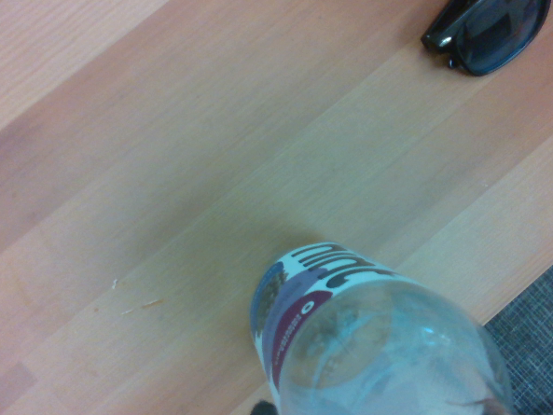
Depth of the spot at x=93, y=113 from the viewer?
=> 11.1 inches
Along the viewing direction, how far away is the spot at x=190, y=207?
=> 11.6 inches
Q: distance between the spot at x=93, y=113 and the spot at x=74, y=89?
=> 0.6 inches
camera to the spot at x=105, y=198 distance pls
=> 11.3 inches
